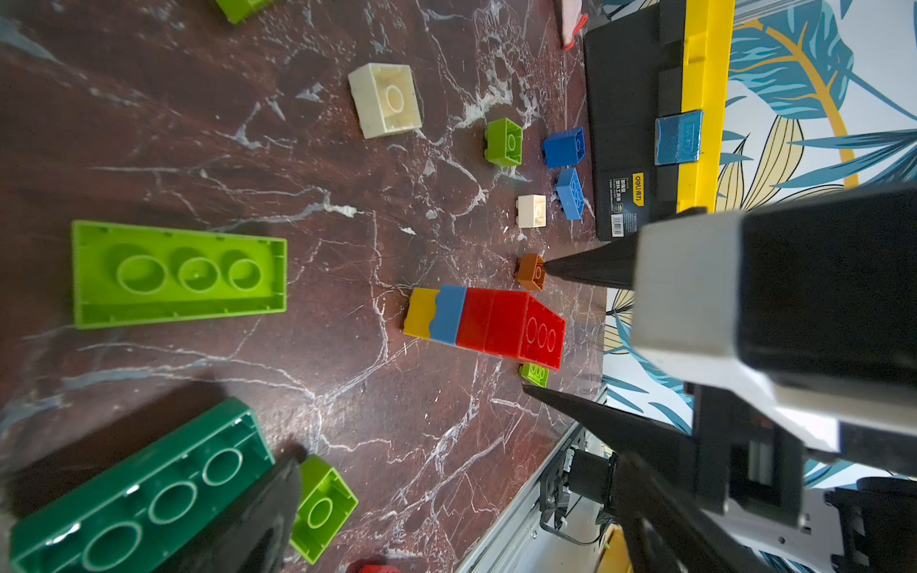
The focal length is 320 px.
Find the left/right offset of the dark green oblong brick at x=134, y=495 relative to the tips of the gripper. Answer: Left by 11.2 cm
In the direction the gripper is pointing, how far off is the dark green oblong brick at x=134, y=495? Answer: Roughly 0.6 cm
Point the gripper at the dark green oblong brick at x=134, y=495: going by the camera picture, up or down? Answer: Down
